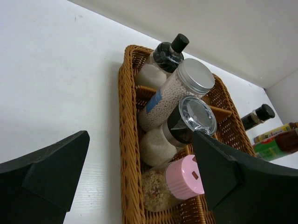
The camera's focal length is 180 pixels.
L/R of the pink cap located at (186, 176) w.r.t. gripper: right
